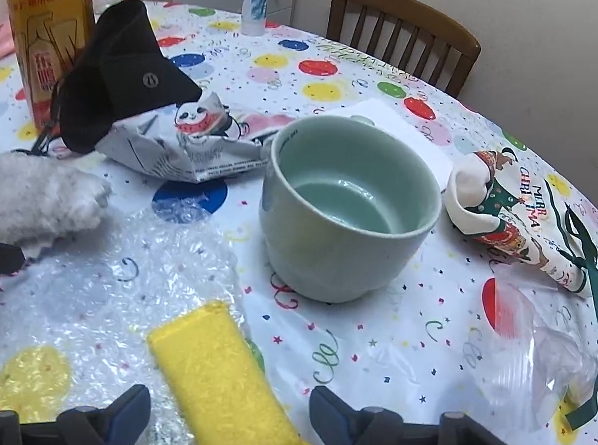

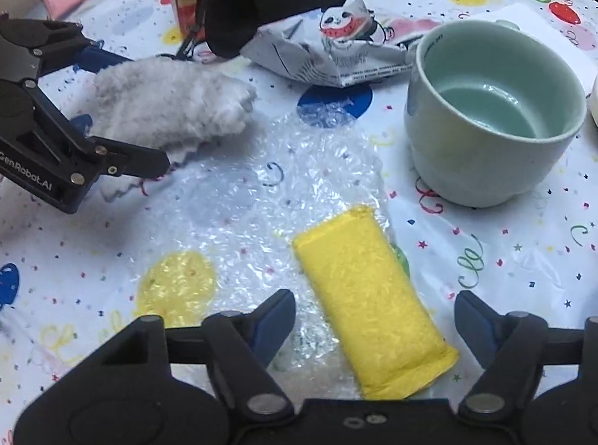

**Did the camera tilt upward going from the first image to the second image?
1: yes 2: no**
2

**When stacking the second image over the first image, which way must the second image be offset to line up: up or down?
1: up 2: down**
2

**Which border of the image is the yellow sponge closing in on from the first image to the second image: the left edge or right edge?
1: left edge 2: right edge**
2

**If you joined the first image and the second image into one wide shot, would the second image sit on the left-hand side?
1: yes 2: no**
1

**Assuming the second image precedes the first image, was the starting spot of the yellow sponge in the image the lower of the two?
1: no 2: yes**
1

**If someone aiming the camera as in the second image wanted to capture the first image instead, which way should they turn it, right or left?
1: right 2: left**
1

